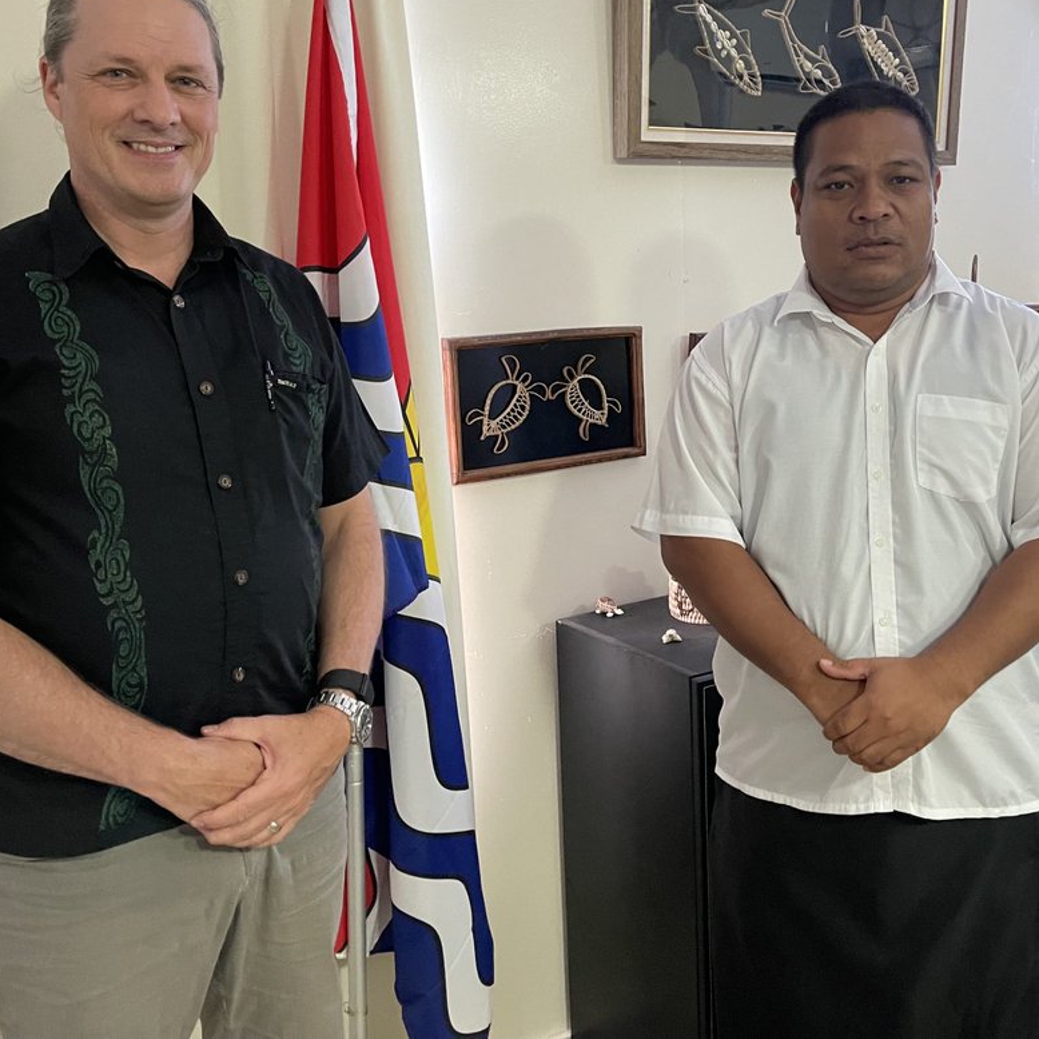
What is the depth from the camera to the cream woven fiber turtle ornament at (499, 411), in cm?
212.1
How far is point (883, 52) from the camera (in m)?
2.471
